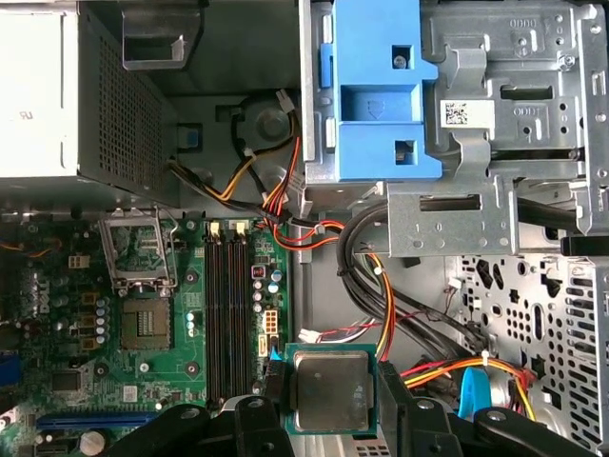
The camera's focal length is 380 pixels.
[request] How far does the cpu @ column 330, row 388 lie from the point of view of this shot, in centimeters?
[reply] 15.2 cm
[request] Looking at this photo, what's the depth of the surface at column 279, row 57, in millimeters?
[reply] 246 mm
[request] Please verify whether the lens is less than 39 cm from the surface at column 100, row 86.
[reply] yes
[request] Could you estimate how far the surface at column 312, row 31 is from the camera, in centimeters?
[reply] 17.4 cm
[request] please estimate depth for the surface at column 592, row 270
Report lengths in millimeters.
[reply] 169 mm
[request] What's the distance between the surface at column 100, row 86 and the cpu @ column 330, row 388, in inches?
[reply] 7.4 in
